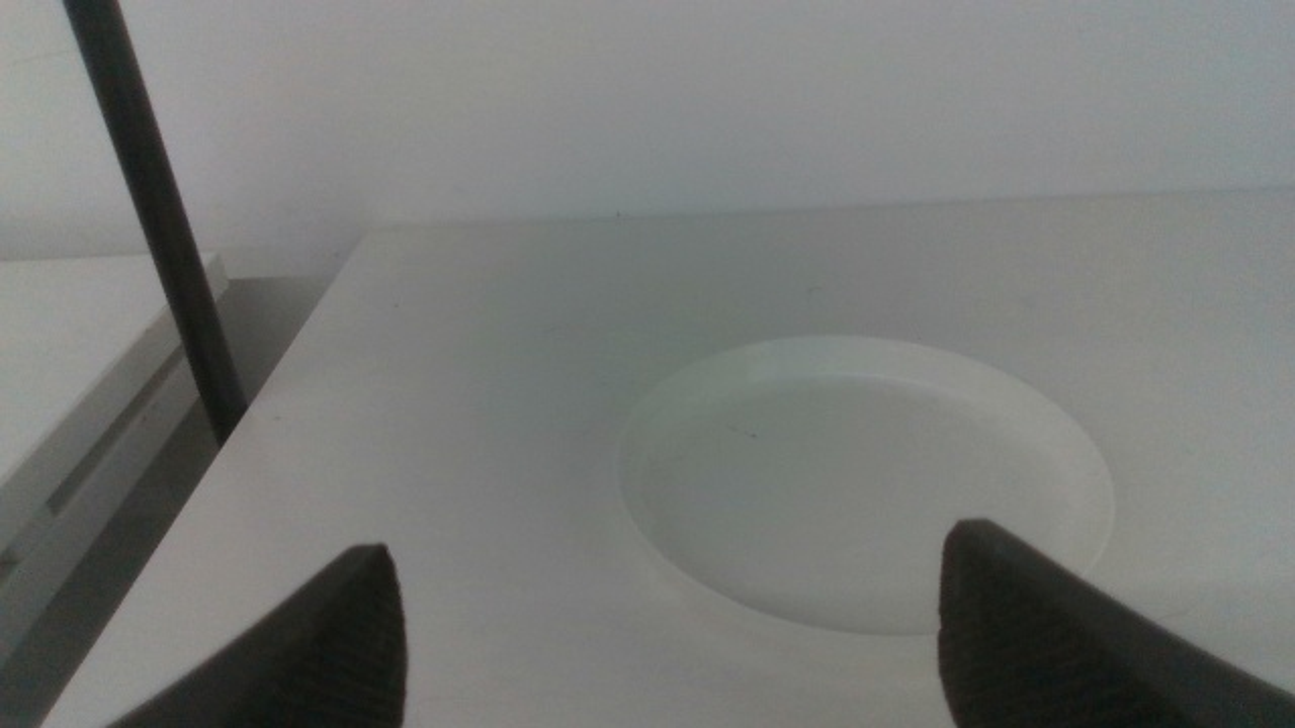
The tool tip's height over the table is 14.7 centimeters.
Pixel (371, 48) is 12.6 centimeters above the table.
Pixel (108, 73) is 16.3 centimeters above the table.
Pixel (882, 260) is 0.0 centimeters above the table.
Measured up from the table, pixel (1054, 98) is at 7.6 centimeters.
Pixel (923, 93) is 8.2 centimeters above the table.
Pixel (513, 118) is 7.7 centimeters above the table.
